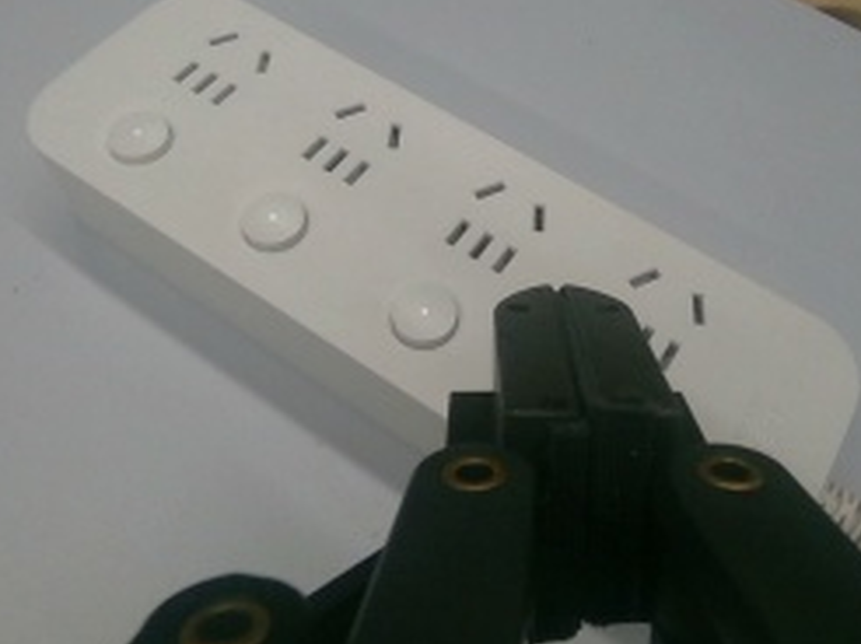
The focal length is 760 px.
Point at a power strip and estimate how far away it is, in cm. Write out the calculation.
Pixel: (348, 222)
Edge pixels: (364, 408), (509, 148)
Size in pixels = √((509 − 364)² + (408 − 148)²) = 298 px
True size ≈ 7.1 cm
Distance from the camera = focal length × true size ÷ size in pixels = 760 × 7.1 ÷ 298 = 18.1 cm
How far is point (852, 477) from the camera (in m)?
0.187
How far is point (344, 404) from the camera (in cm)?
18.7
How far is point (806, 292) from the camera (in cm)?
21.2
